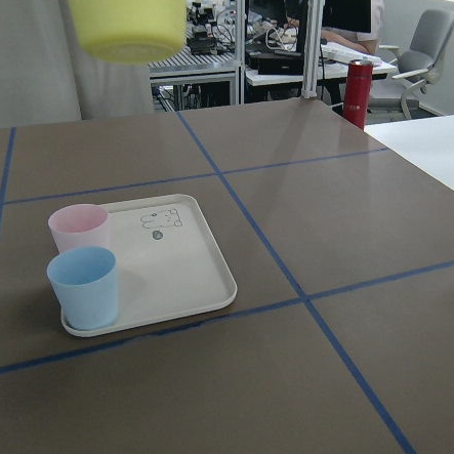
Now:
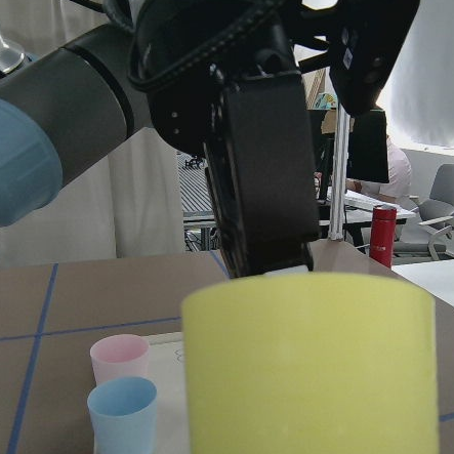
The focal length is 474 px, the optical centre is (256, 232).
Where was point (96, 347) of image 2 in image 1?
[54, 218]
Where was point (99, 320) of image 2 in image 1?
[62, 187]
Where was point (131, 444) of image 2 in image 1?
[95, 308]
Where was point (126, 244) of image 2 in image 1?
[90, 104]
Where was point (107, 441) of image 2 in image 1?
[71, 306]
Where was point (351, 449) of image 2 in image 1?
moved
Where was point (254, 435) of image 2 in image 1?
moved
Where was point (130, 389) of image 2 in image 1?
[91, 258]
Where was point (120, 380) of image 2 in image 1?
[79, 250]
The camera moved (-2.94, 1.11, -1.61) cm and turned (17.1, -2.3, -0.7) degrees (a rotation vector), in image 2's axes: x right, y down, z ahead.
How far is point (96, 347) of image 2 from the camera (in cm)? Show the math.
Match in image 1: (54, 218)
Lens distortion: small
Corrected for the turn = (54, 218) rotated by (-17.1, 2.3, 0.7) degrees = (69, 359)
Disparity in x = 69 − 96 = -27 px
Pixels from centre = 69 − 256 = -187 px
Depth = (focal length × move right − pixels from centre × move ahead) ÷ disparity = (474 × (-2.94) − (-187) × (-1.61)) ÷ (-27) = (-1393.56 − 301.07) ÷ (-27) = -1694.63 ÷ (-27) = 62.8 cm
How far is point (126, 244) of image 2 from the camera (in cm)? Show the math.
Match in image 1: (90, 104)
Lens distortion: small
Corrected for the turn = (90, 104) rotated by (-17.1, 2.3, 0.7) degrees = (117, 247)
Disparity in x = 117 − 126 = -9 px, too small to triangulate
Estimated depth ≈ 183.1 cm
